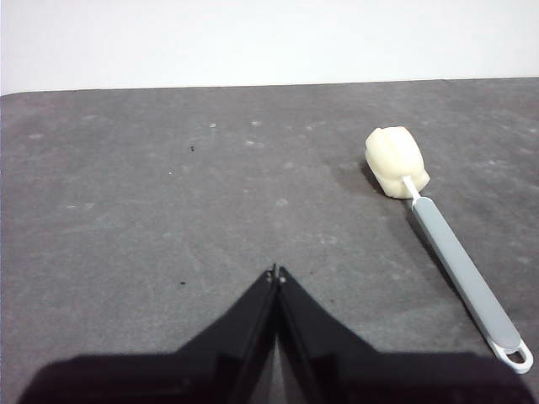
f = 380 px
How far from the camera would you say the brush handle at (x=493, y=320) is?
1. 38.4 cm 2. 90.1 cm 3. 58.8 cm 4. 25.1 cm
4

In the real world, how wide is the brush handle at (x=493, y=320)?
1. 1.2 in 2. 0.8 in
2

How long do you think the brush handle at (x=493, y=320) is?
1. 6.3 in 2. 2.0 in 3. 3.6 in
1

